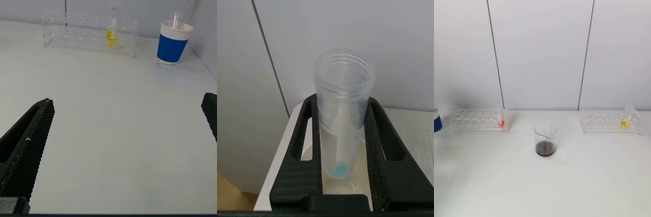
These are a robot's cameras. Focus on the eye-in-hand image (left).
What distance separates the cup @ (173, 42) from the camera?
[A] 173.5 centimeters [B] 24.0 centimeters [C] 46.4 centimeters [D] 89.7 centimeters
C
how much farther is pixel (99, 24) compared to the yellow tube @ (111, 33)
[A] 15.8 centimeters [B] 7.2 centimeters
A
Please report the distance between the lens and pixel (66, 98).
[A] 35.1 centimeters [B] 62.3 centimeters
A
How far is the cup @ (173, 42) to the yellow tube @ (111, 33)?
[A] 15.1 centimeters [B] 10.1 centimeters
A
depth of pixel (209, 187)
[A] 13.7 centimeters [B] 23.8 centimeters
B
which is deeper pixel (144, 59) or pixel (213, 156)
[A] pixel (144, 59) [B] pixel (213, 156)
A
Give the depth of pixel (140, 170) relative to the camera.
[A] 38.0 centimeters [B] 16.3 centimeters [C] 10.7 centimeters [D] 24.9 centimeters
D
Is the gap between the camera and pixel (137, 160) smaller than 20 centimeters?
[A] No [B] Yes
A
